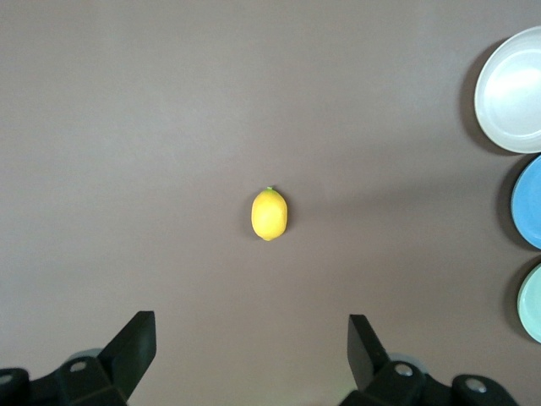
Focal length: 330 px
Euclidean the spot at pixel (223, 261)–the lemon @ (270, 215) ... 0.149m
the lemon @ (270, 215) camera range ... 0.541m
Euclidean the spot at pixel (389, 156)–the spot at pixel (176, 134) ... 0.377m
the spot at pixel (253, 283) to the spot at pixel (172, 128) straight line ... 0.320m
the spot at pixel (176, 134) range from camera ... 0.574m
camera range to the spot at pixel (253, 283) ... 0.628m
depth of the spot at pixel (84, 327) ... 0.652m
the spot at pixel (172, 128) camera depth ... 0.572m
